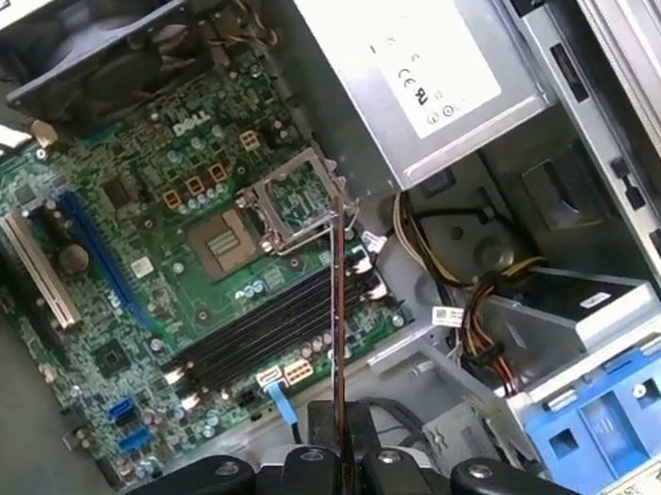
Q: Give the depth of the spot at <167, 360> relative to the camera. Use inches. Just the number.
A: 14
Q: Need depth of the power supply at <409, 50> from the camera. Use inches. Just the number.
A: 9
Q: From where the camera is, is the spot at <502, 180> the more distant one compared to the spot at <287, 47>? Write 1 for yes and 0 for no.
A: 1
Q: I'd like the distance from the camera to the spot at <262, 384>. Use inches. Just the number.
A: 15
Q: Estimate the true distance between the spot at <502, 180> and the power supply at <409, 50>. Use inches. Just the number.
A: 7
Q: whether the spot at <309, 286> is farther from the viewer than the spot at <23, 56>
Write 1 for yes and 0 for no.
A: 1
